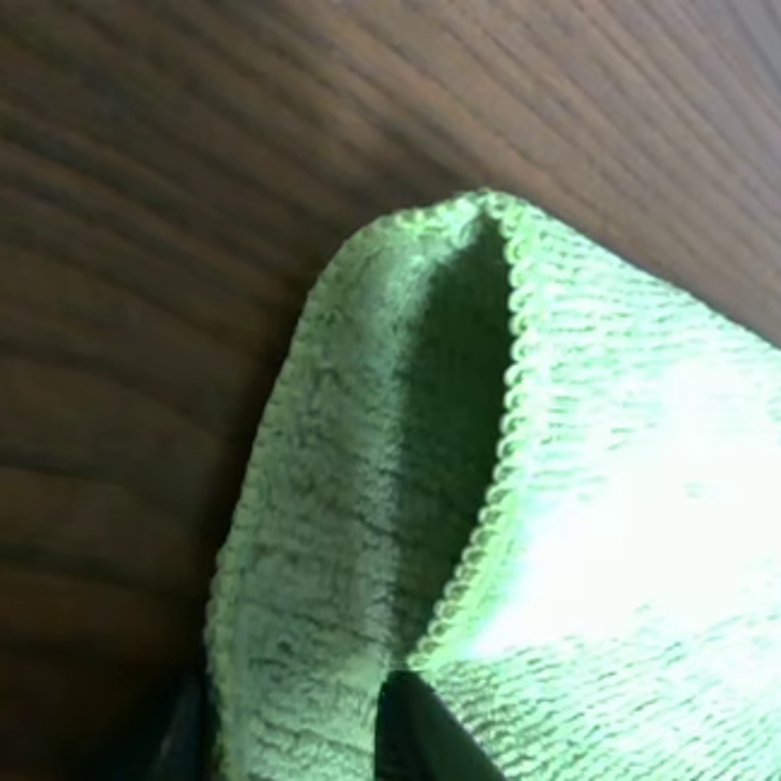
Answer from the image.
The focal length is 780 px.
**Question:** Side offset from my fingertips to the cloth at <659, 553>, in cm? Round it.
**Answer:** Close to 7 cm to the right.

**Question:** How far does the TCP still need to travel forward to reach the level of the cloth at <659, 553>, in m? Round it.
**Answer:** Approximately 0.04 m.

